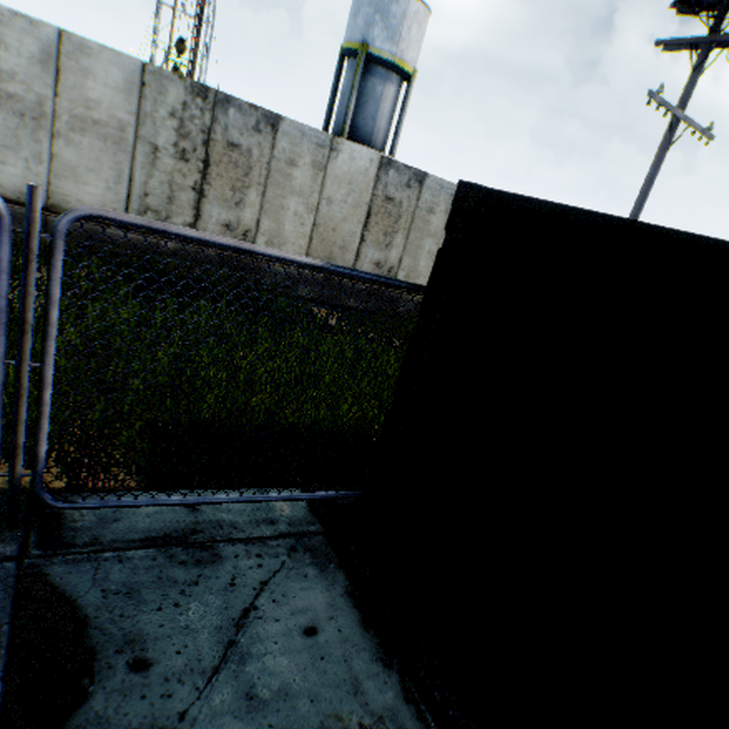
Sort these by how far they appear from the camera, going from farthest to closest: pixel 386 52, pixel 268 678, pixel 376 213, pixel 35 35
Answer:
pixel 386 52 → pixel 376 213 → pixel 35 35 → pixel 268 678

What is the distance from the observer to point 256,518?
4483 mm

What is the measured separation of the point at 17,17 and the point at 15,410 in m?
8.96

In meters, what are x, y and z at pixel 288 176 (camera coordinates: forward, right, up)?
(12.05, -1.56, 3.99)

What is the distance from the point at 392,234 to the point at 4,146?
7.63 m

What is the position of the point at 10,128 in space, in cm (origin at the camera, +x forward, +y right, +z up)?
(1001, -584, 390)

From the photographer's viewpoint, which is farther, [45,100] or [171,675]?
[45,100]

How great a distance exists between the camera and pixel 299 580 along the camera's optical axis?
3897 millimetres

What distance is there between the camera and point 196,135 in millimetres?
11103

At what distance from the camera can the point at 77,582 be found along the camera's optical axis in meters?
3.44

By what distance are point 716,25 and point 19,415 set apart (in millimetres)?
12516

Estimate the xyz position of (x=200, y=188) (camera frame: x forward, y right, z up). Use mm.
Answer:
(11469, -3220, 3489)

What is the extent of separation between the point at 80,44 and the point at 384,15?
2296cm

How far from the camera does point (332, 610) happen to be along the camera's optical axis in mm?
3683

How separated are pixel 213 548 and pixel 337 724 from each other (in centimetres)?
163

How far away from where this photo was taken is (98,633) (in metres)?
3.12

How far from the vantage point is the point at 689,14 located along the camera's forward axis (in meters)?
10.4

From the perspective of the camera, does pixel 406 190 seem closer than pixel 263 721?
No

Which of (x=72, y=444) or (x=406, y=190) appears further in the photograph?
(x=406, y=190)

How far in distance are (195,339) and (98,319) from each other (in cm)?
119

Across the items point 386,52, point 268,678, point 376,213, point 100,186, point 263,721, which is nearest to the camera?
point 263,721

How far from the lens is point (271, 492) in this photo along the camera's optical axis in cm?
491

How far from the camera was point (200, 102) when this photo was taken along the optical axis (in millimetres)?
10924
